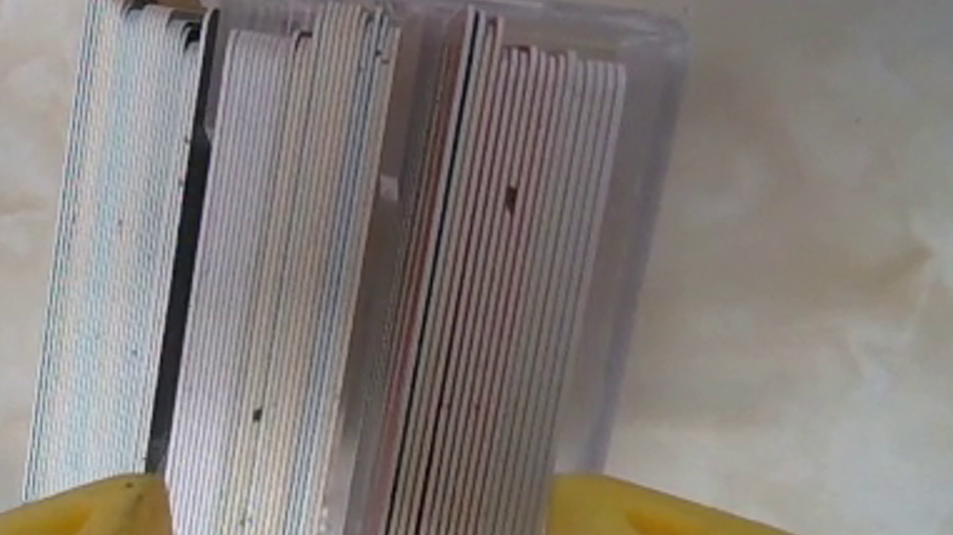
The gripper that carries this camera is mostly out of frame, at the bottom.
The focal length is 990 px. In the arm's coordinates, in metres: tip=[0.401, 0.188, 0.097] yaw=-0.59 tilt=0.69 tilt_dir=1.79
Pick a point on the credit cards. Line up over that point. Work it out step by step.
Credit cards: at (303, 293)
Spot straight below the gripper: (437, 473)
Error right in the picture ~ -0.017 m
Error up in the picture ~ 0.019 m
Picture right, in the arm's axes = (cos(yaw), sin(yaw)) = (cos(-0.59), sin(-0.59)) = (0.831, -0.556)
Picture up, in the arm's axes = (-sin(yaw), cos(yaw)) = (0.556, 0.831)
Move = error right * picture right + error up * picture up = -0.017 * (0.831, -0.556) + 0.019 * (0.556, 0.831) = (-0.004, 0.025) m
Goal = tip + move = (0.401, 0.188) + (-0.004, 0.025) = (0.397, 0.213) m
Distance to move = sqrt((-0.004)**2 + 0.025**2) = 0.025 m
Lined up already (within 0.02 m)? 0.025 >= 0.02, so no
